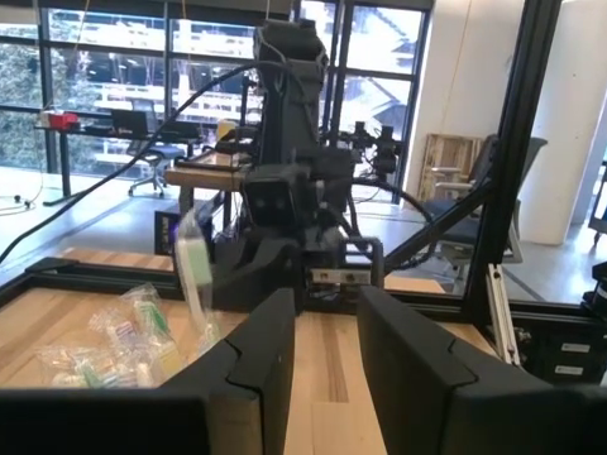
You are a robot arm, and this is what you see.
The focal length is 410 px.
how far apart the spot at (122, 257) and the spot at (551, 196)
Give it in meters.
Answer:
Straight line: 4.16 m.
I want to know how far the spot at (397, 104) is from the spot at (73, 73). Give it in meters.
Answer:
Estimated: 3.42 m.
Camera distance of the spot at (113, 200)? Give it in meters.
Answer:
4.40 m from the camera.
